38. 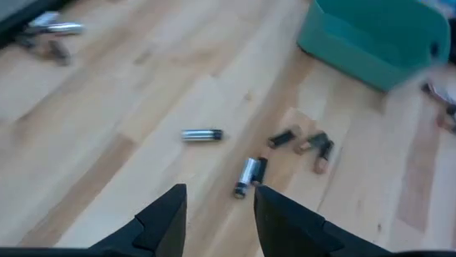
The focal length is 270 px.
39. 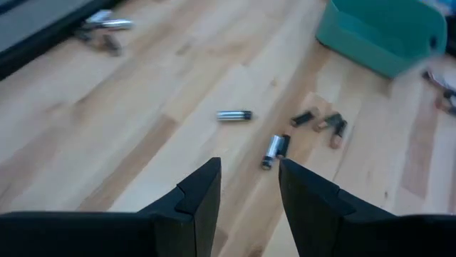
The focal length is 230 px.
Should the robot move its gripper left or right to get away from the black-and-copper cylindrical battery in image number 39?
Left

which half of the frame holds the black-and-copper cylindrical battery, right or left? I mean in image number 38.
Right

